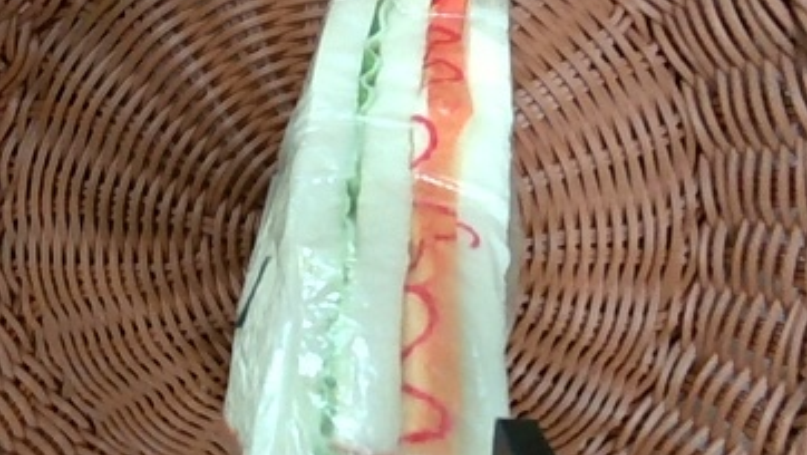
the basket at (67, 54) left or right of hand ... left
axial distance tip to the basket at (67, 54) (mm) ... 118
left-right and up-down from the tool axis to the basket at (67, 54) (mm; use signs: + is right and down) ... [-62, -65]
